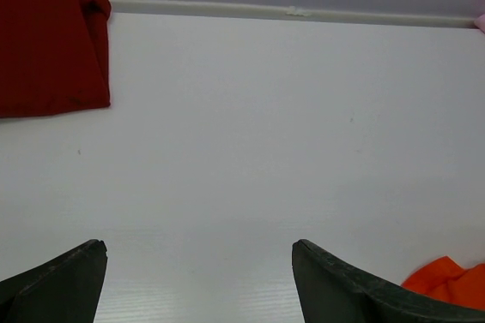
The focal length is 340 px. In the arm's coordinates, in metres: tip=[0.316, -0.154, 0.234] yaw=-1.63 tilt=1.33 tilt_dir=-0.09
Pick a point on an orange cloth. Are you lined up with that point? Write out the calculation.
Orange cloth: pixel (442, 279)
Spot straight below the gripper: (183, 315)
Offset right in the image ≈ 0.287 m
Offset up in the image ≈ 0.036 m
Image right, in the arm's axes = (cos(yaw), sin(yaw)) = (cos(-1.63), sin(-1.63)) = (-0.059, -0.998)
Image up, in the arm's axes = (-sin(yaw), cos(yaw)) = (0.998, -0.059)
Move = offset right × image right + offset up × image up = 0.287 × (-0.059, -0.998) + 0.036 × (0.998, -0.059) = (0.019, -0.289) m
New position = tip + move = (0.316, -0.154) + (0.019, -0.289) = (0.335, -0.443) m
Distance to move = √(0.019² + (-0.289)²) = 0.290 m
Lined up (within 0.02 m)? 0.290 ≥ 0.02, so no
